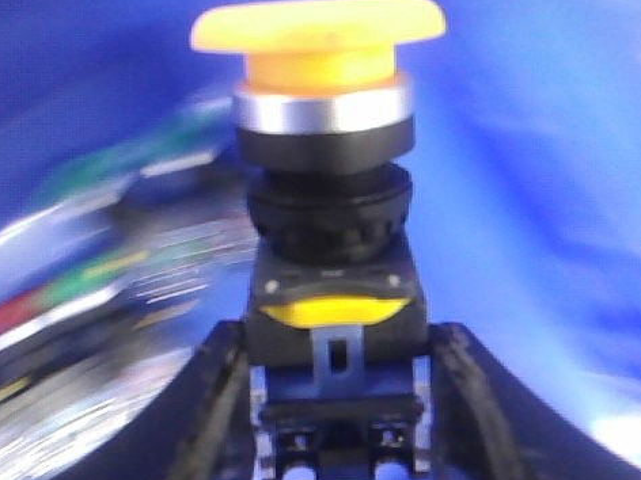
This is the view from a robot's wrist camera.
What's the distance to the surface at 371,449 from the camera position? Approx. 11.3 centimetres.
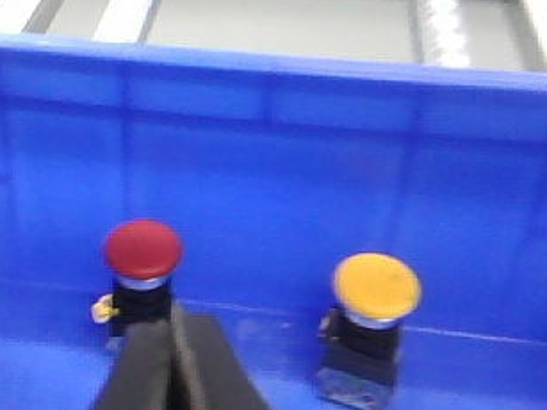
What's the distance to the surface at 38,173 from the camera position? Approx. 43.6 centimetres.
